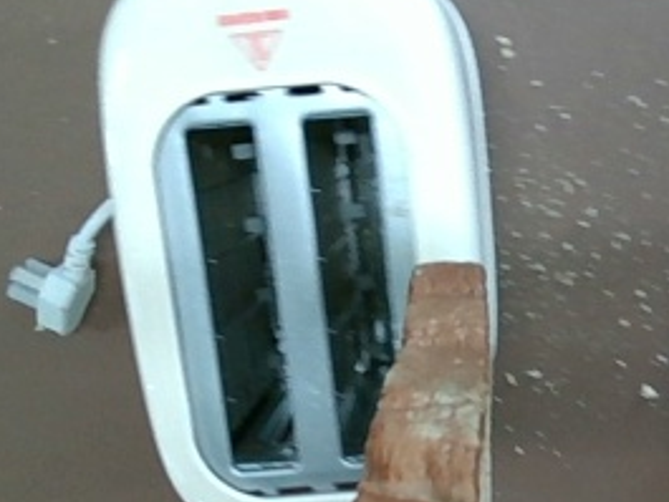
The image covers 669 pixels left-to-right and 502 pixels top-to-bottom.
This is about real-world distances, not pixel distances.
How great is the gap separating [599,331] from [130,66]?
0.280 metres

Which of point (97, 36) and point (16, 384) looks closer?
point (97, 36)

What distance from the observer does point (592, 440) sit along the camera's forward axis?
513 millimetres

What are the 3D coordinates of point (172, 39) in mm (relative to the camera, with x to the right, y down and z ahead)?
(-53, -71, 343)

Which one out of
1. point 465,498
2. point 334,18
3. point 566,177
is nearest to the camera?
point 465,498

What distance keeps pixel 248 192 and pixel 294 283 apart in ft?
0.129

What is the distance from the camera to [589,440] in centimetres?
51.4

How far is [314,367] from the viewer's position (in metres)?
0.361

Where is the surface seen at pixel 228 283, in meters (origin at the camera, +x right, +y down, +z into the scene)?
(-0.038, 0.012, 0.368)

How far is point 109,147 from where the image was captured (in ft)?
1.168

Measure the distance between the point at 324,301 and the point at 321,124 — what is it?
2.49 inches

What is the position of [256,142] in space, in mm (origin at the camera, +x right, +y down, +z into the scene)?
(-26, -38, 352)

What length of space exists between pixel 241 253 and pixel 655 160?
232 mm

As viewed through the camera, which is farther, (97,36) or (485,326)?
(97,36)

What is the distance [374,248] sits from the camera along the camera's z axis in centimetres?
35.9

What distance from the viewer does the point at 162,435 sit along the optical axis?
370mm

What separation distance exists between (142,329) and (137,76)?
0.291ft

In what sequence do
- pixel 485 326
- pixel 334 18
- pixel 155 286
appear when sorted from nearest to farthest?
1. pixel 485 326
2. pixel 334 18
3. pixel 155 286

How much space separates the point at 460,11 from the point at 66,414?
30.0 cm

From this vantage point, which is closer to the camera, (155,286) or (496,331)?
(155,286)

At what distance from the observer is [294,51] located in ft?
1.112

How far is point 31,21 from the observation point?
1.697ft

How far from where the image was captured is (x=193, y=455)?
368mm
